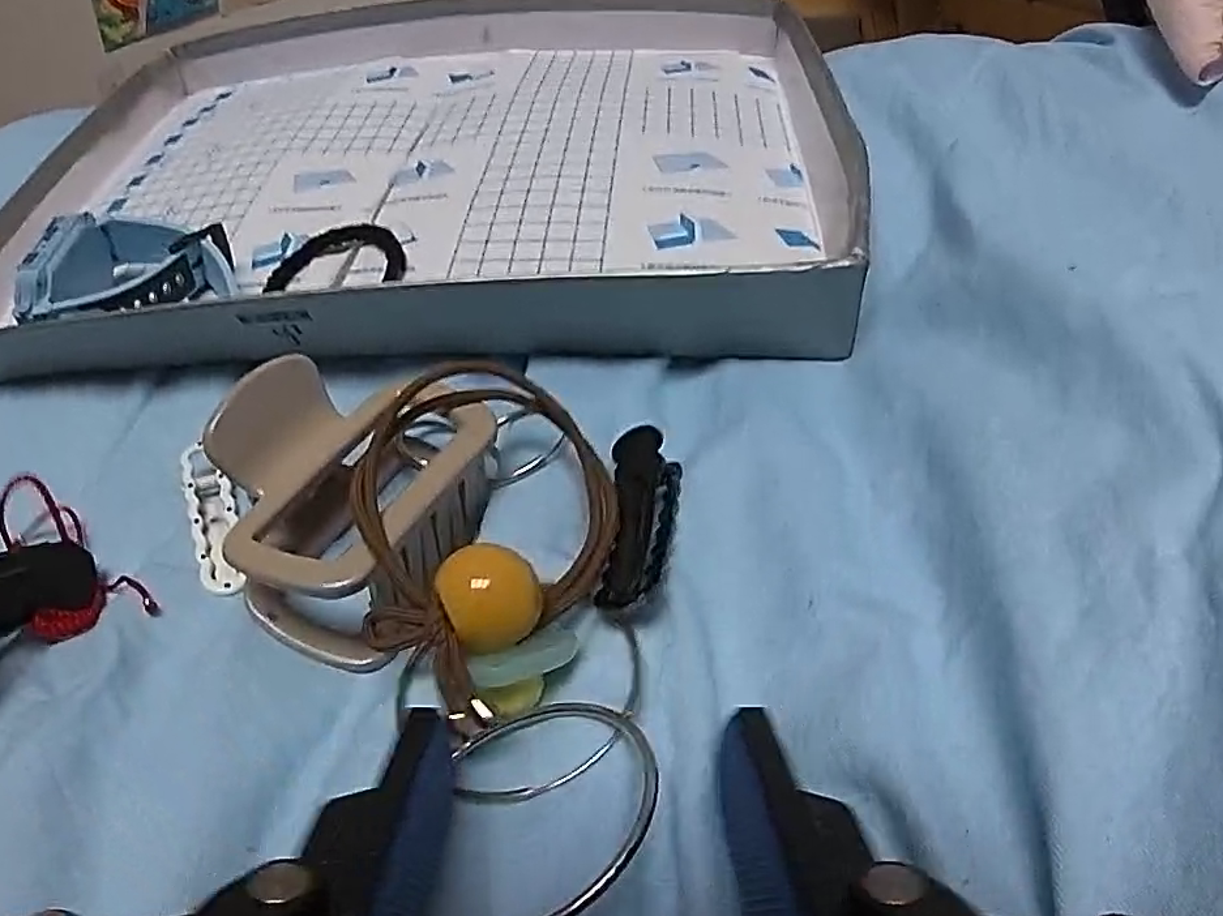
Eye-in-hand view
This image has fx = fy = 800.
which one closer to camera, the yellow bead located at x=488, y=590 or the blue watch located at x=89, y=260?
The yellow bead.
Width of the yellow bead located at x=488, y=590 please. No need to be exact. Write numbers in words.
Fifteen millimetres.
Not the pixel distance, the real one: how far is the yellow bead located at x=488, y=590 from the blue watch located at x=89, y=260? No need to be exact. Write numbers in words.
Two hundred thirty-five millimetres.
